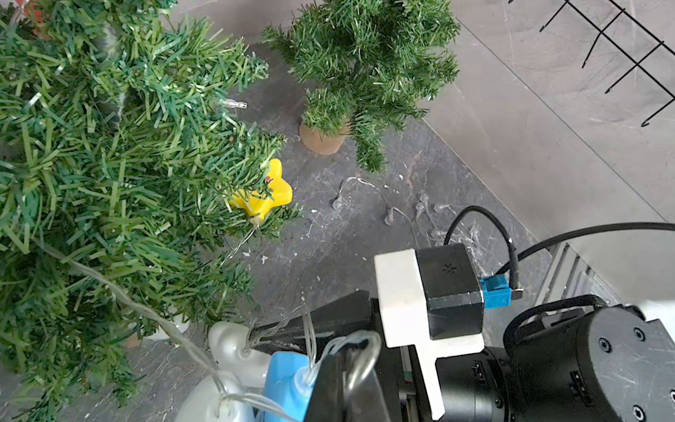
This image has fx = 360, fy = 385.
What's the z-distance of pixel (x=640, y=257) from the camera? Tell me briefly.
From the lens, pixel (x=640, y=257) is about 72.4cm away.
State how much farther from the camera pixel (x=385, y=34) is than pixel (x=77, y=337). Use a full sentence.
Pixel (x=385, y=34) is more remote from the camera than pixel (x=77, y=337) by 23.0cm.
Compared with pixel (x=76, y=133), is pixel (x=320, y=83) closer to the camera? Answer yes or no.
No.
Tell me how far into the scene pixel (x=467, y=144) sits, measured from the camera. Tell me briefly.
The distance between the lens and pixel (x=467, y=144) is 85.4cm.
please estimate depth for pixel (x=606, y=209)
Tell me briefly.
Pixel (x=606, y=209) sits 72.3cm from the camera.
